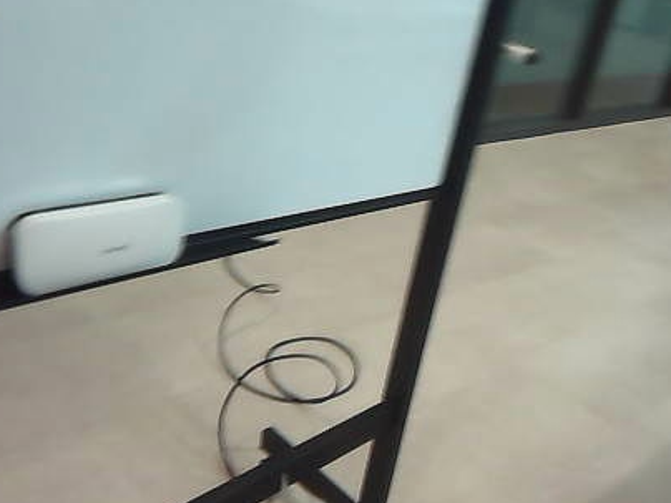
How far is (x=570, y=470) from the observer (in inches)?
58.23

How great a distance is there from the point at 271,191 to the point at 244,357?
1.01m

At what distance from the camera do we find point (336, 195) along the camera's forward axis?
796mm

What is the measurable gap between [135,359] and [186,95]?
1118 millimetres

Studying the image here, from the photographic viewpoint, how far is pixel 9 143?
549mm

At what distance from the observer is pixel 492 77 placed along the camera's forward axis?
86.2 centimetres

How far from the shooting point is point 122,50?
57.2cm

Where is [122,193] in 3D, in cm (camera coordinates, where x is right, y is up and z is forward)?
(-16.9, 4.7, 62.5)

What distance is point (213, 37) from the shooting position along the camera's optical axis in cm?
61.7

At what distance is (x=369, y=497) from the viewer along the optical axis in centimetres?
115.6

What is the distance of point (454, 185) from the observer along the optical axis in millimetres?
919

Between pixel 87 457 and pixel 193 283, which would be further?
pixel 193 283

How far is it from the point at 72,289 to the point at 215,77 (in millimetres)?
203

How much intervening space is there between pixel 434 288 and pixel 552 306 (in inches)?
47.80

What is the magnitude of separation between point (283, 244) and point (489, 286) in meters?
0.61

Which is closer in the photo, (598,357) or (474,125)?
(474,125)

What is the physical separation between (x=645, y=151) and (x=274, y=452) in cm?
303.6

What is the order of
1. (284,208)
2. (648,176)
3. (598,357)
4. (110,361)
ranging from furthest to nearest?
1. (648,176)
2. (598,357)
3. (110,361)
4. (284,208)

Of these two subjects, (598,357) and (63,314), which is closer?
(63,314)

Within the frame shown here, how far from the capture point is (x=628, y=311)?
213.9 centimetres

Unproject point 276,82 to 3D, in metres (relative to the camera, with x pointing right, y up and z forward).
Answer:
(-0.052, 0.151, 0.678)

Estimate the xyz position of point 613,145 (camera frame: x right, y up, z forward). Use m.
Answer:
(1.411, 0.542, 3.709)

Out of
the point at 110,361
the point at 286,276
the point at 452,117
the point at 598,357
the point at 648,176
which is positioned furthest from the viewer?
the point at 648,176
